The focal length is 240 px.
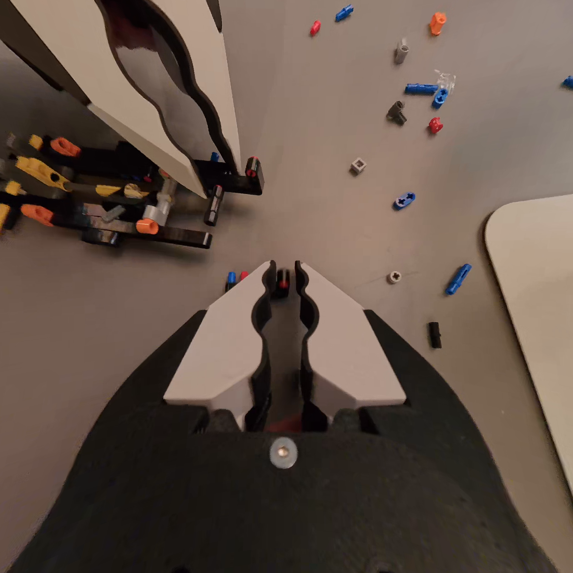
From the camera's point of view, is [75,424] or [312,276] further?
[75,424]

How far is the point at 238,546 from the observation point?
38mm

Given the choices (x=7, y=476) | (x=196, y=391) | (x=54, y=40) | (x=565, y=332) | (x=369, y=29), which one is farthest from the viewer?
(x=369, y=29)

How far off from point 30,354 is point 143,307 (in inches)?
2.70

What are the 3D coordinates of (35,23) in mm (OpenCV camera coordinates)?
(-89, -94, 86)

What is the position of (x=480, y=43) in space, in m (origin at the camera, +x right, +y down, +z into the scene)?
(0.165, -0.206, 0.204)

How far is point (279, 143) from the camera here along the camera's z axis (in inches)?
7.09

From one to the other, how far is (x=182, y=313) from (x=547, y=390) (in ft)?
0.745

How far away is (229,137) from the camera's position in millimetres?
137

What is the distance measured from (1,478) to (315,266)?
21.2 cm

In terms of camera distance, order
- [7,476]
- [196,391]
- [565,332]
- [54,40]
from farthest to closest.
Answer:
[565,332] > [7,476] > [54,40] > [196,391]

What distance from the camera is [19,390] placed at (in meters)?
0.140

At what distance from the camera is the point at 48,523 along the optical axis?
4.3 centimetres

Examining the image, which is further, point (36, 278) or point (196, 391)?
point (36, 278)

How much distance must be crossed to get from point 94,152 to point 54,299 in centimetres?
9.9

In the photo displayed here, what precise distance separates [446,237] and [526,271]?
5.4cm

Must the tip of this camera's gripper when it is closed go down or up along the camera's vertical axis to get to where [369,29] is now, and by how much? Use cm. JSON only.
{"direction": "up", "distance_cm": 20.4}

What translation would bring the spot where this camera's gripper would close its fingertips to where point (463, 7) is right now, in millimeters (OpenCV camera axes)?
(156, -232, 60)

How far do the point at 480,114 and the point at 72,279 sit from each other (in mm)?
320

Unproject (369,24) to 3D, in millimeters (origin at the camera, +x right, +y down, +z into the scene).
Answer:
(71, -225, 206)

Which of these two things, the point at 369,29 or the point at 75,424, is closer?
the point at 75,424

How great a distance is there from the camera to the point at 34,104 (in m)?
0.181

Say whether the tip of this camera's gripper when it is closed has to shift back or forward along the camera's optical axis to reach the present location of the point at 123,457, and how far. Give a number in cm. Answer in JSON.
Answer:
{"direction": "back", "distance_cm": 10.1}

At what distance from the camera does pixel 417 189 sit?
17.5 cm

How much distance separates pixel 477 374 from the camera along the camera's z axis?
0.149 m

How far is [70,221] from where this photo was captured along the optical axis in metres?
0.149

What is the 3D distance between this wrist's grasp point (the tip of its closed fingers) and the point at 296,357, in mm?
59
